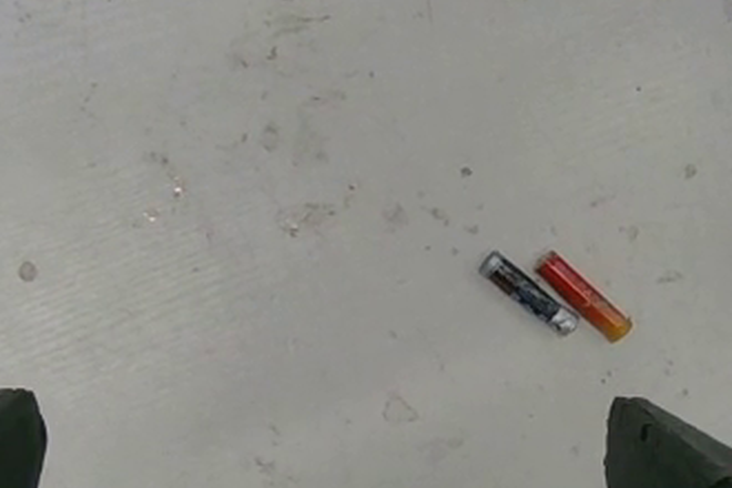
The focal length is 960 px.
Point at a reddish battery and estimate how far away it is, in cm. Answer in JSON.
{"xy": [557, 273], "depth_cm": 36.7}
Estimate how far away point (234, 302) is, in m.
0.352
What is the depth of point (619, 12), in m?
0.390
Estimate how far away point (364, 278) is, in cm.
36.1
